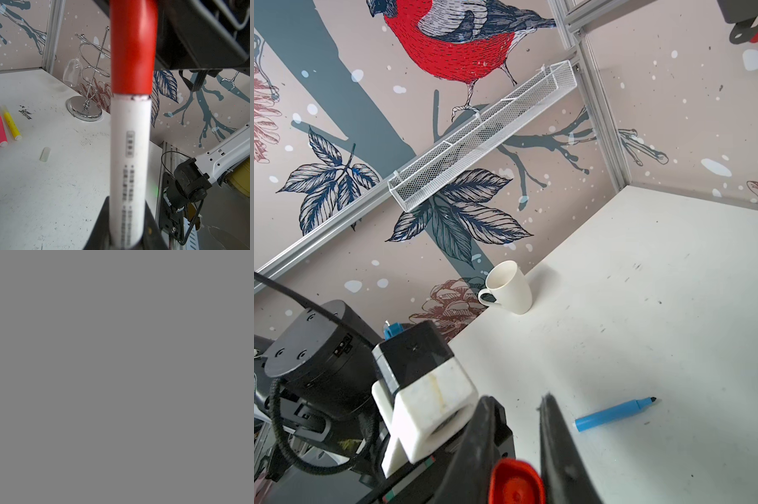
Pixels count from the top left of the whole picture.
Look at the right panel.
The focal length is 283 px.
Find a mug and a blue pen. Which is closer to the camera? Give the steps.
Mug: pixel (508, 288), depth ~ 60.2 cm
Blue pen: pixel (614, 412), depth ~ 40.4 cm
Comparison: 40.4 < 60.2
Answer: blue pen
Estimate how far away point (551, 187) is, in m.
0.794
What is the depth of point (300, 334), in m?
0.202
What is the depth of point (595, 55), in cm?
68.1
